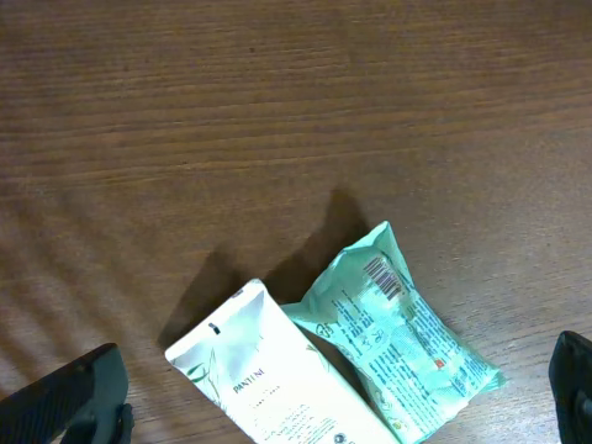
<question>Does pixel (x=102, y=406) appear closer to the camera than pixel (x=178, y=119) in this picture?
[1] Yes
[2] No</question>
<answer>1</answer>
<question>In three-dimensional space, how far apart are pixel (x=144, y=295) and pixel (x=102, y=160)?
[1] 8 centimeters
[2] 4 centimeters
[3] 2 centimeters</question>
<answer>1</answer>
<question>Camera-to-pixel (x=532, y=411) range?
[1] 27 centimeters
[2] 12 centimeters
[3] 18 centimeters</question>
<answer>1</answer>
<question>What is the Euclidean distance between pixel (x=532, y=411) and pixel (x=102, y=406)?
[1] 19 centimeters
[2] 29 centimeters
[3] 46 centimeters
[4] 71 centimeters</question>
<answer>2</answer>
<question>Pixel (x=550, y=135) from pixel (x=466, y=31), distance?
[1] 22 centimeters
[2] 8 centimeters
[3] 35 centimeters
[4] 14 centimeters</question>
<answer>2</answer>
